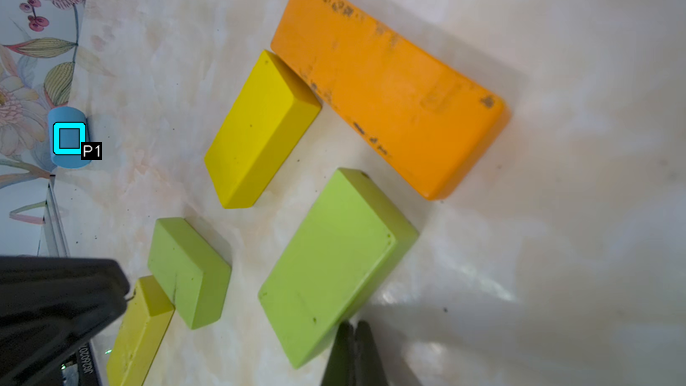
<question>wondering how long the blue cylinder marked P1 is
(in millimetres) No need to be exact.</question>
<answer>64</answer>
